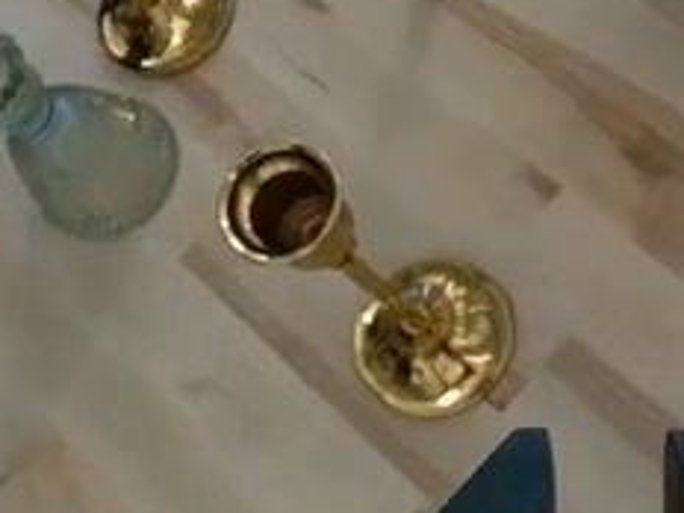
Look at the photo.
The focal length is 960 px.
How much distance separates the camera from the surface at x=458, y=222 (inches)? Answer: 15.9 inches.
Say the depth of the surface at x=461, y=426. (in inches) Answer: 14.8 inches.
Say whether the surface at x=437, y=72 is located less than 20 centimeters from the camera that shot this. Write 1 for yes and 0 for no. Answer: 0
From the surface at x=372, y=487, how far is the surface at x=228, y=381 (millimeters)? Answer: 78 millimeters.
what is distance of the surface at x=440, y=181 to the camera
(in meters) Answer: 0.412 meters.
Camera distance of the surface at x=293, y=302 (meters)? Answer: 0.417 meters.
